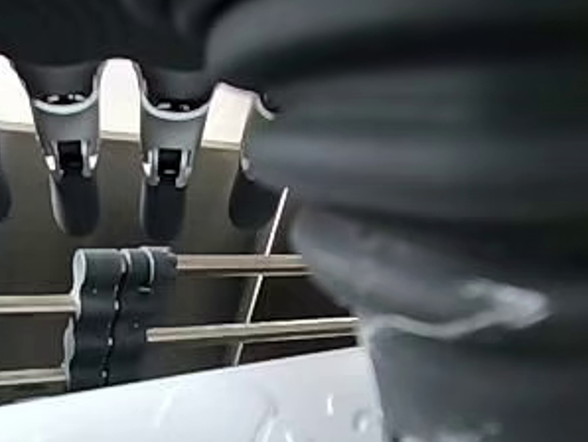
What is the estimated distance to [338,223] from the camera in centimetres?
6.9

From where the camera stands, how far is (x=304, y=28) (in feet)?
0.197

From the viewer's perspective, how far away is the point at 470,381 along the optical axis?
6.5 cm

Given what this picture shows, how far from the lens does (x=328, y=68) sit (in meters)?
0.062

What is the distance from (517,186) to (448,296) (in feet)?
0.039

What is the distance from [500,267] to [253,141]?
0.093 feet

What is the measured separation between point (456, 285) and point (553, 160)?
1.3cm

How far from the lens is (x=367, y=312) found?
6.8 centimetres

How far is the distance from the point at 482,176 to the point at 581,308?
0.015 m

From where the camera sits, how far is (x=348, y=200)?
2.56 inches

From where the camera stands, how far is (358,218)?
67 millimetres

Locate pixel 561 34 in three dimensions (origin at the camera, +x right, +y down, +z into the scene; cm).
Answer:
(1.9, -1.3, 5.4)

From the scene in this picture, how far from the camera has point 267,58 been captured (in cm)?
6.4

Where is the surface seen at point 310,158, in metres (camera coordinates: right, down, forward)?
(0.001, -0.006, 0.065)

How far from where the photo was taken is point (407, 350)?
67 millimetres

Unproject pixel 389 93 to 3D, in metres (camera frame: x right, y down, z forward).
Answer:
(0.008, -0.011, 0.060)

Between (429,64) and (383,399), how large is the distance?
3.7cm
